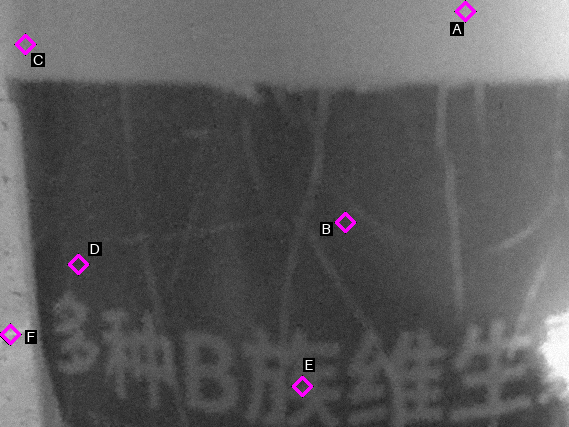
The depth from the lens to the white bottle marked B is 46 mm.
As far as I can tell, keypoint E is 47 mm from the camera.
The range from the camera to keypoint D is 52 mm.
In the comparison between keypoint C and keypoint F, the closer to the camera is keypoint C.
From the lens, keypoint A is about 44 mm away.
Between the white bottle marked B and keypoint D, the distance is 20 mm.
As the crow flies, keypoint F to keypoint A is 216 mm.
